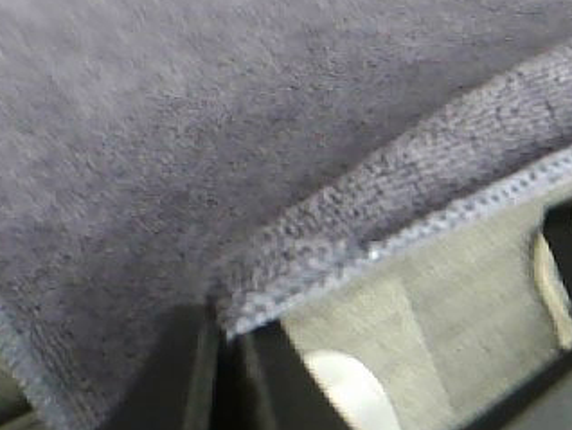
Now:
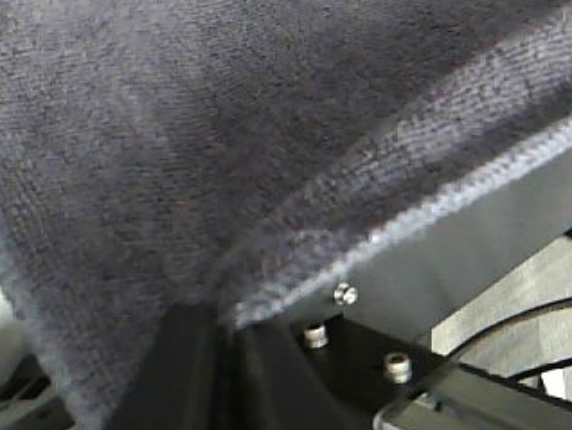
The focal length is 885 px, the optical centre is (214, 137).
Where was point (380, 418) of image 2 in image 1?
out of view
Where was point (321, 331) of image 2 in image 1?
out of view
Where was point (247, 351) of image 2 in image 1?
on the gripper
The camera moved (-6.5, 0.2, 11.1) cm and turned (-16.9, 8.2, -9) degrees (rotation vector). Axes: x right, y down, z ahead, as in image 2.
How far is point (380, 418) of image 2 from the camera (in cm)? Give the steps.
In image 1: out of view, so can't triangulate
Depth ≈ 29.0 cm
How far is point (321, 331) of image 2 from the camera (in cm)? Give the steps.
In image 1: out of view, so can't triangulate
Depth ≈ 34.2 cm
